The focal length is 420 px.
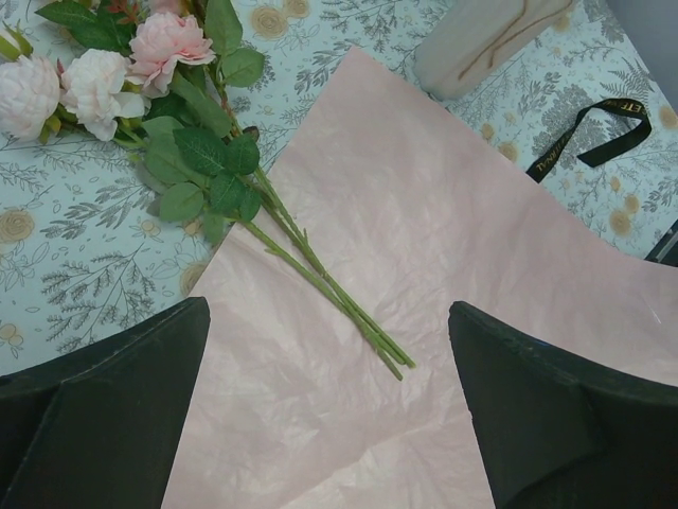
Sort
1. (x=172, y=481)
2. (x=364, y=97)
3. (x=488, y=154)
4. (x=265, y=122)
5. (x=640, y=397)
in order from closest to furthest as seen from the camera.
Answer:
(x=640, y=397) → (x=172, y=481) → (x=265, y=122) → (x=364, y=97) → (x=488, y=154)

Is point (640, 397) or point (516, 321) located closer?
point (640, 397)

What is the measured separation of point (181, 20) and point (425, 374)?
0.406m

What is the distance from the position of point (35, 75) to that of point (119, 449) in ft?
1.120

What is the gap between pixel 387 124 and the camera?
0.472 meters

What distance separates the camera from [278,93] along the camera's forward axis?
1.432 feet

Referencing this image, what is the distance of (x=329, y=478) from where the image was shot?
0.397 m

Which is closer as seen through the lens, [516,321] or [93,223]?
[93,223]

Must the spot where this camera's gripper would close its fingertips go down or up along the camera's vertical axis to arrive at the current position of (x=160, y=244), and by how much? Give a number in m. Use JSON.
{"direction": "up", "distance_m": 0.031}

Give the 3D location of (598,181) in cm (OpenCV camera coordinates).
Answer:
(37.1, -10.6, 57.0)

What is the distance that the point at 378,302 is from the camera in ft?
1.440

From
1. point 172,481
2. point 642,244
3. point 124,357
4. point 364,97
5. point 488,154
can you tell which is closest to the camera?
point 124,357

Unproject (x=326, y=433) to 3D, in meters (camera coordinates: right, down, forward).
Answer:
(-0.004, 0.169, 0.401)

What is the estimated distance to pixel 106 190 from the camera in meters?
0.372

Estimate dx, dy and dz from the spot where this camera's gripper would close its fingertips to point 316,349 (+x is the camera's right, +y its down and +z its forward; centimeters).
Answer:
(-1.3, 7.2, 26.1)

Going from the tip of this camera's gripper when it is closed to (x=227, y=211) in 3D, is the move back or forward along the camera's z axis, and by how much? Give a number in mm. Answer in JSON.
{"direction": "forward", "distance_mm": 232}

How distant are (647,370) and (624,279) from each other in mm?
119

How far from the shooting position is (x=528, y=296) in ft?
1.655

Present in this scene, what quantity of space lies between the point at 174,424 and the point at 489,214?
1.509 ft

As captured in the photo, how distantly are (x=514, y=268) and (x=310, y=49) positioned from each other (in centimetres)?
34.8

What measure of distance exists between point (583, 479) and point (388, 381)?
0.369 meters

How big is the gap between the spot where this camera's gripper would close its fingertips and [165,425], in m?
0.063

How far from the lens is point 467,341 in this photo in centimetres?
12.9

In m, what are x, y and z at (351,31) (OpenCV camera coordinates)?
(0.024, -0.261, 0.475)

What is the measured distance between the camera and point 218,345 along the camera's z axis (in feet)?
1.251

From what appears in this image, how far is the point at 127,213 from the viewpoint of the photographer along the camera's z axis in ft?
1.230

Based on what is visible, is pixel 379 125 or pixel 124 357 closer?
pixel 124 357
